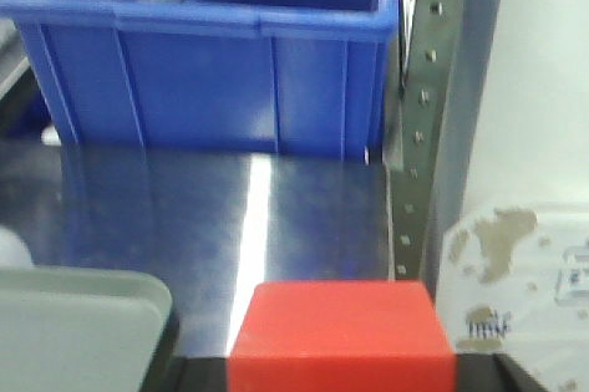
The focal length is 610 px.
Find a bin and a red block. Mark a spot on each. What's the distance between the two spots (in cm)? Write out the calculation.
Bin: pixel (265, 61), depth ≈ 53.0 cm
Red block: pixel (343, 366), depth ≈ 8.8 cm
Difference across the image ≈ 17.8 cm
Depth difference = 53.0 - 8.8 = 44.2 cm
Straight-line distance = sqrt(difference across the image^2 + depth difference^2) = sqrt(17.8^2 + 44.2^2) = 47.6 cm
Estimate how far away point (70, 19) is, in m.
0.505
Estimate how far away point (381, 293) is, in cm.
11.9
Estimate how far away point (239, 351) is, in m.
0.088
